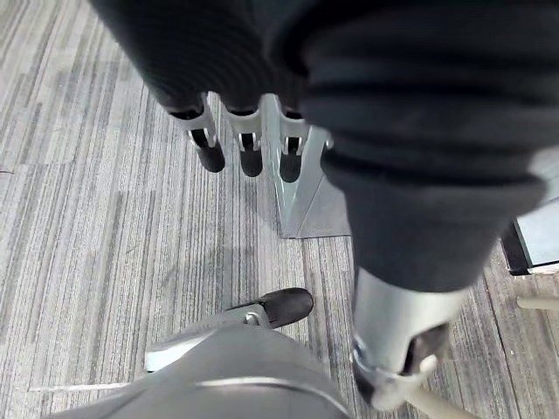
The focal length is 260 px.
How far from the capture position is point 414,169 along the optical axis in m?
0.055

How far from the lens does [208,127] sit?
0.153 meters

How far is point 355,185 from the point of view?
6.8cm

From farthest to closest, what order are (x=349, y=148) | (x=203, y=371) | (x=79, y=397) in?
(x=79, y=397)
(x=203, y=371)
(x=349, y=148)

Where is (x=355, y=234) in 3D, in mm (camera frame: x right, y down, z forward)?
(24, 5, 89)

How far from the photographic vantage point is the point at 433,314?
0.250 feet

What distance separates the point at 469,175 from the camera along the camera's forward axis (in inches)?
2.06

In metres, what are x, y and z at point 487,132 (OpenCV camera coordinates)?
(0.037, -0.016, 0.049)

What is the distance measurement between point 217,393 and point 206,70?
0.604 ft

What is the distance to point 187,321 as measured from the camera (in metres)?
0.537

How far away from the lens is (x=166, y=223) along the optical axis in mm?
600

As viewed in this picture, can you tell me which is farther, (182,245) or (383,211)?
(182,245)

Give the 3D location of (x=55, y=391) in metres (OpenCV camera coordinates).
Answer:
(-0.427, 0.322, 0.487)

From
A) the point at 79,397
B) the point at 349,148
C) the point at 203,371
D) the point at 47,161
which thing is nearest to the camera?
the point at 349,148

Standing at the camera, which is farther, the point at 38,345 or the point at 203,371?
the point at 38,345

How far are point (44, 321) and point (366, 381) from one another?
0.669 m

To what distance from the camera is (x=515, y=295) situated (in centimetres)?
59.1

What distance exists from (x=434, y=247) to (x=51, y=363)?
0.701 meters

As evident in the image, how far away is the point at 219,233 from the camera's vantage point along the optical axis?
1.969 ft

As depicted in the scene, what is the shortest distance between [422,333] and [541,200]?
0.050 meters

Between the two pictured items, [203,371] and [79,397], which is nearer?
[203,371]

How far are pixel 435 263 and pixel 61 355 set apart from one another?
687 mm

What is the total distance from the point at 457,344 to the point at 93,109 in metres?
1.022
